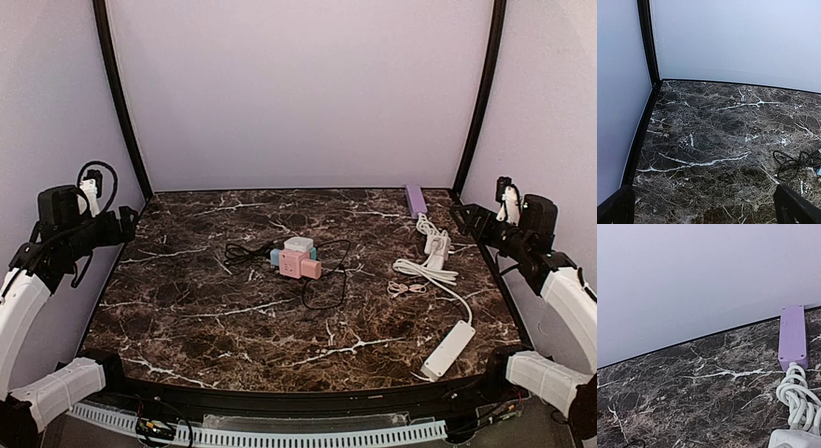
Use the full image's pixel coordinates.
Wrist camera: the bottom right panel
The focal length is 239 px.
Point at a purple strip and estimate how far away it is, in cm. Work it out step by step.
Pixel: (792, 335)
Edge pixels: (778, 338), (806, 337)
Apparent span = √((806 − 778)² + (338 − 337)²) = 28 px
True span ≈ 5.1 cm
Distance from the camera = focal length × true span ÷ apparent span = 239 × 5.1 ÷ 28 = 43.5 cm
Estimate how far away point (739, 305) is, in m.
0.553
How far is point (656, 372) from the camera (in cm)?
58.1
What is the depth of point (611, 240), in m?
0.445
